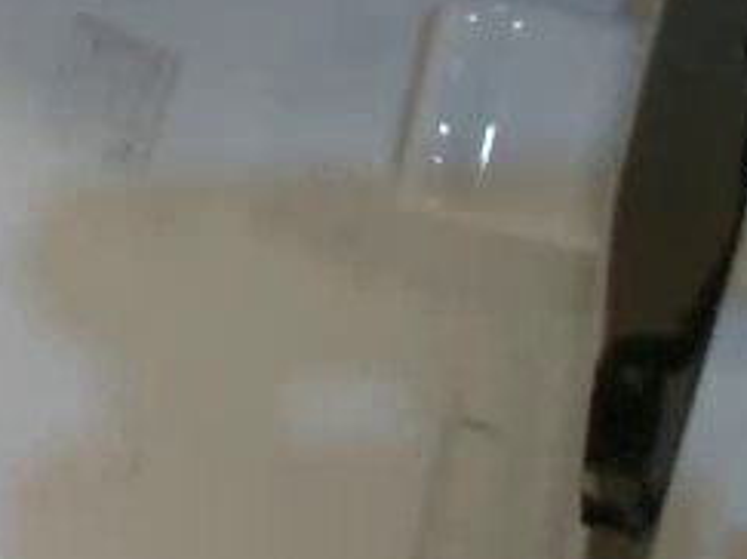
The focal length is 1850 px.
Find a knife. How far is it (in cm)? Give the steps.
Location: (717, 35)
Edges: (607, 283), (718, 308)
Apparent span = sqrt((718 - 607)^2 + (308 - 283)^2) = 114 px
Physical span ≈ 1.4 cm
Distance from the camera = focal length * physical span / apparent span = 1850 * 1.4 / 114 = 22.7 cm
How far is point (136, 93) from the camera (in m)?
0.28
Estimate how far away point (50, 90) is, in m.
0.29
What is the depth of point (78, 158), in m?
0.29
